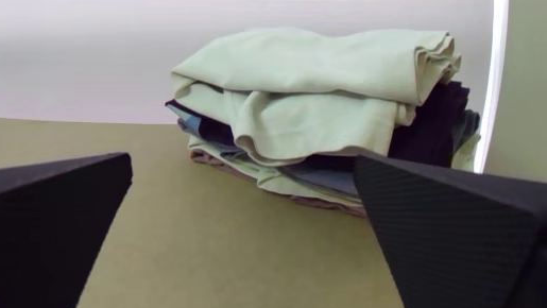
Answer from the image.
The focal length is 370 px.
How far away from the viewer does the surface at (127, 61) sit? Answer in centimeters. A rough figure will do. I'd estimate 58 centimeters.
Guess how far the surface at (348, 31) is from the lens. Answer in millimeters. Looks like 595 millimeters.
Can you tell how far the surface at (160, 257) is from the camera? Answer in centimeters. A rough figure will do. 29 centimeters or so.
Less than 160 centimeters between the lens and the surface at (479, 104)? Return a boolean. true
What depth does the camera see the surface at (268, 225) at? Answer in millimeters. It's about 337 millimeters away.
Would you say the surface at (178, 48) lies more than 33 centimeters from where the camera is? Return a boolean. true
